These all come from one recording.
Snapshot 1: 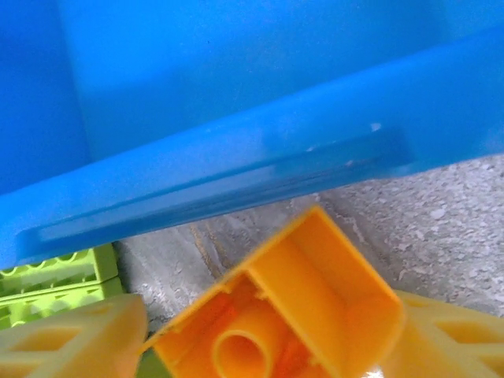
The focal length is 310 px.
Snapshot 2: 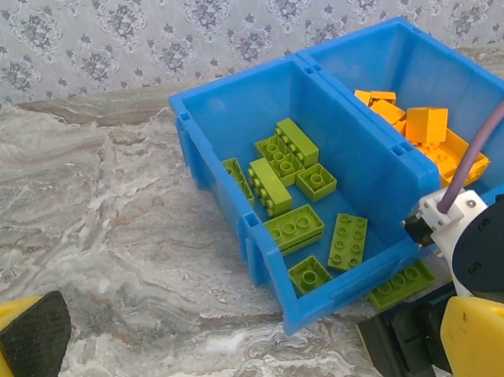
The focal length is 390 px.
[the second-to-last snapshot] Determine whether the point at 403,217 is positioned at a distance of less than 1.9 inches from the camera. No
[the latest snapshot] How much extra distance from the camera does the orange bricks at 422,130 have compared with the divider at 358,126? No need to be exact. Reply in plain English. Depth difference is 3 inches.
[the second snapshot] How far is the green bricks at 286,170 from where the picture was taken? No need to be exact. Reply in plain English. It's about 17 inches away.
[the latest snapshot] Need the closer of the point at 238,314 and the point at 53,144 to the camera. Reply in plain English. The point at 238,314 is nearer.
